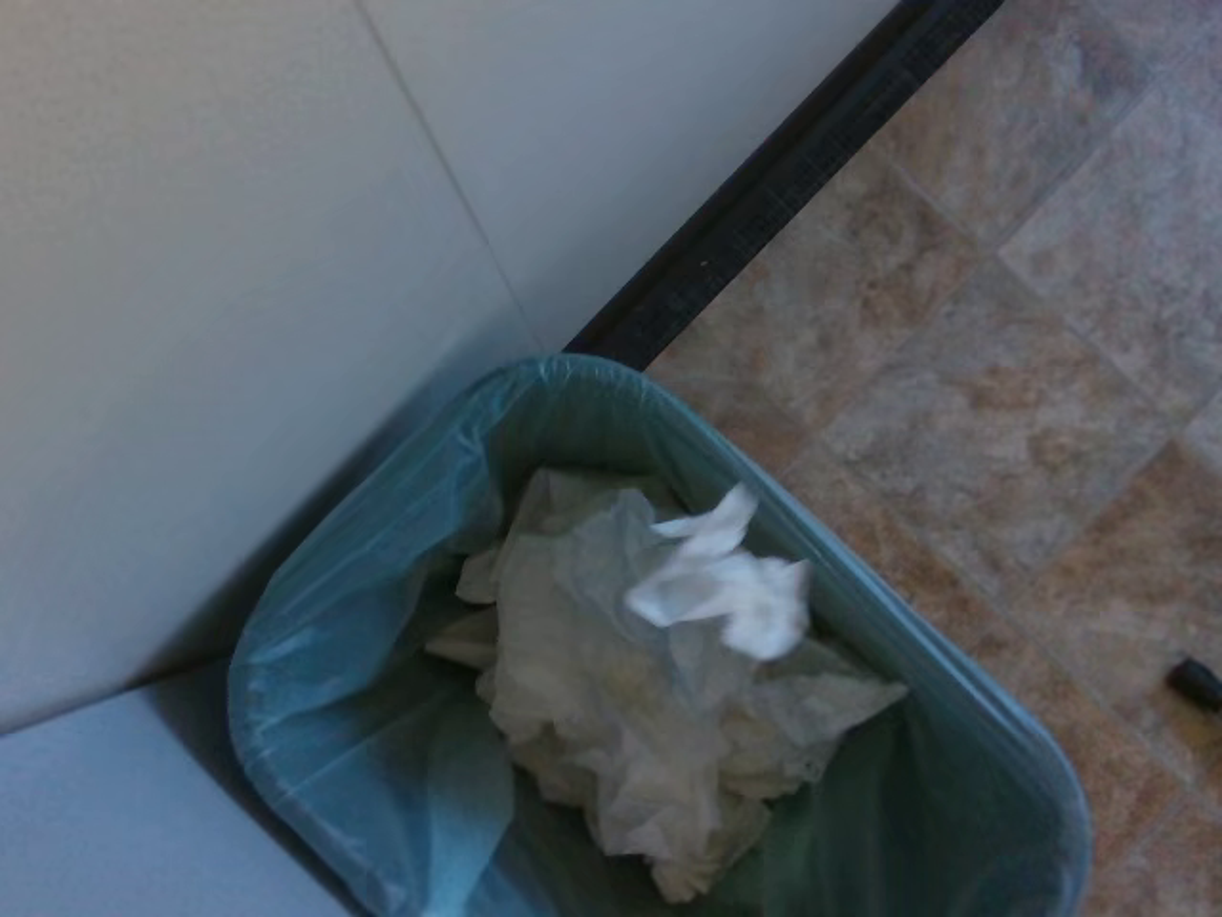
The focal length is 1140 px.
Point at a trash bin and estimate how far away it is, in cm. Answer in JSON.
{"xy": [948, 810], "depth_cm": 58.4}
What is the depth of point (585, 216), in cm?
54.6
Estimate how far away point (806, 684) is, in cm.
61.6
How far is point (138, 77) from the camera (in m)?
0.204
